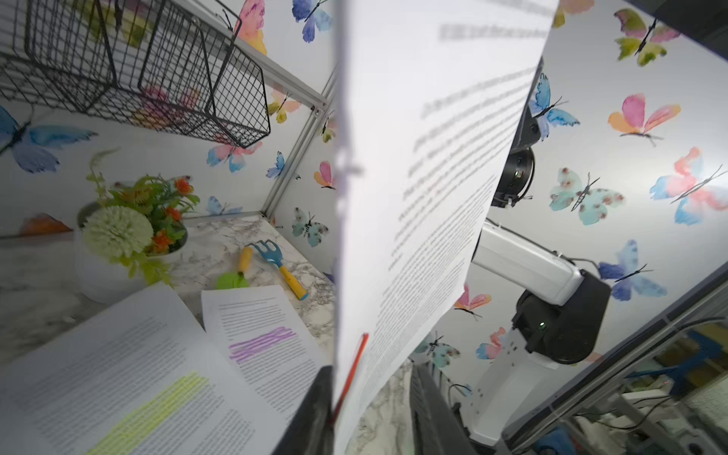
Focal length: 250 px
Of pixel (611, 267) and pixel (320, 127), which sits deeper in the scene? Pixel (320, 127)
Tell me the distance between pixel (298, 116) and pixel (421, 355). 805 mm
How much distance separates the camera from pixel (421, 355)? 823 mm
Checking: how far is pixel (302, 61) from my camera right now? 656 mm
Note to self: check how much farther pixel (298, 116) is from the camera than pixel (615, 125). 180 mm
